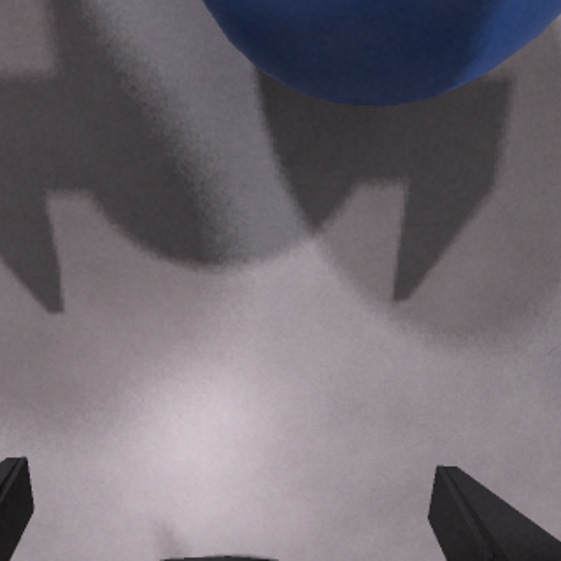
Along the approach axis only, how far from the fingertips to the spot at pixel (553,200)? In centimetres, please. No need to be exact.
approximately 5 cm
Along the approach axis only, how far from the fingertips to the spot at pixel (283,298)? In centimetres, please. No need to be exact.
approximately 4 cm
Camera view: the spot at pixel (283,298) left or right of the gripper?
right
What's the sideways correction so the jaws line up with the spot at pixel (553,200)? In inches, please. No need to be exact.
3 in right
